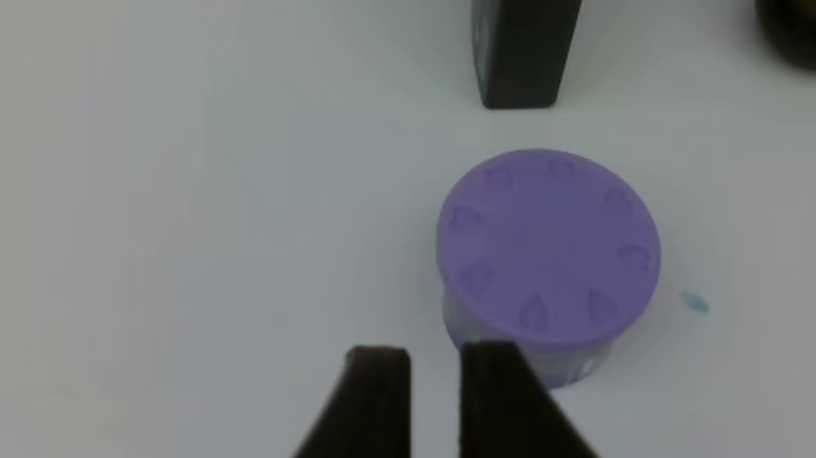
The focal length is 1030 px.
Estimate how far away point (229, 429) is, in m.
0.39
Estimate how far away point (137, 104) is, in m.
0.47
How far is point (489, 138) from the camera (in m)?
0.46
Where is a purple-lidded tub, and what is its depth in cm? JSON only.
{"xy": [547, 244], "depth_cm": 36.8}
